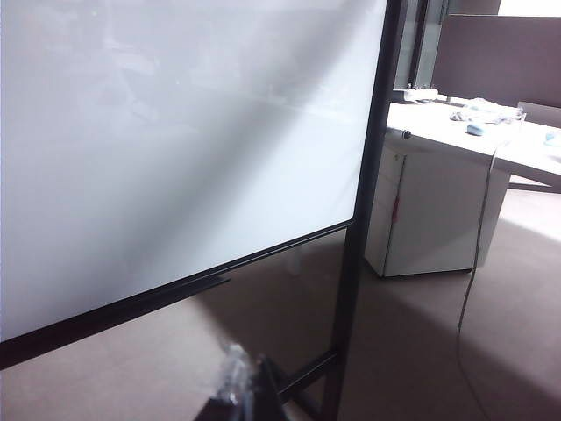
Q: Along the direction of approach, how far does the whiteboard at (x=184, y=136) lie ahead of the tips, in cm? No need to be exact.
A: 39 cm
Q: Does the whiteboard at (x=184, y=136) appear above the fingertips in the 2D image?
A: yes
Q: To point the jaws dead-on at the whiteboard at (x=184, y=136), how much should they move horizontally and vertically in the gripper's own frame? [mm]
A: 117 mm to the left; 71 mm down
